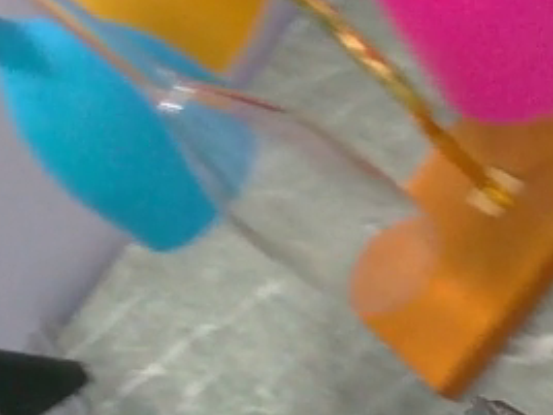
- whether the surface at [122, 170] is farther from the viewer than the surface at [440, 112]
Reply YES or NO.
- NO
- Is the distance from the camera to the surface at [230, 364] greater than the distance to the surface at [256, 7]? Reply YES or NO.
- YES
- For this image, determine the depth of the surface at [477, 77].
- Maybe 306mm.
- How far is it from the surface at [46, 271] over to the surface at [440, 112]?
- ~371mm
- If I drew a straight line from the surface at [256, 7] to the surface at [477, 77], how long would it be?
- Around 169mm, point to point.
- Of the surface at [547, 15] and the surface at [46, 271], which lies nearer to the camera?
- the surface at [547, 15]
